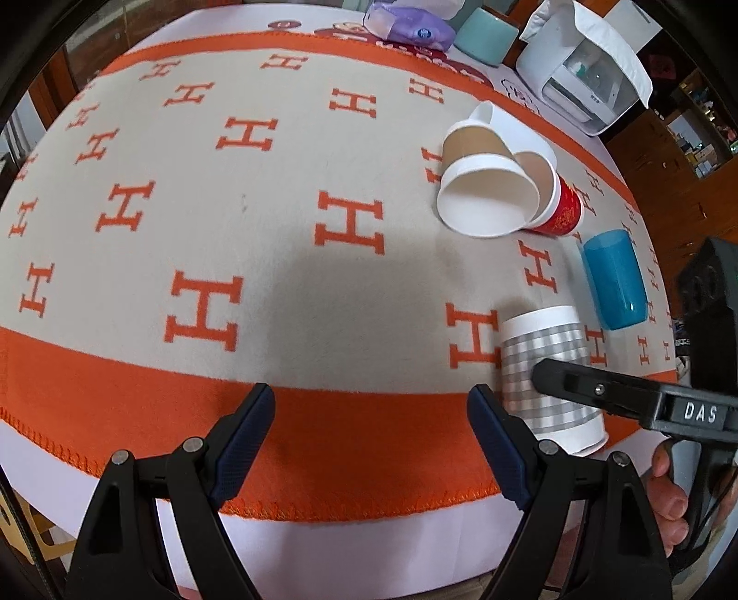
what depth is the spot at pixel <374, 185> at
193 millimeters or so.
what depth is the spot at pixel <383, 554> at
128 millimeters or so.
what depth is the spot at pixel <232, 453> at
72 millimeters or so.
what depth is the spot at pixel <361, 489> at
137 millimeters or so.
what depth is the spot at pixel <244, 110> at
184 millimeters or so.
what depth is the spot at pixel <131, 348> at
121 millimeters or so.
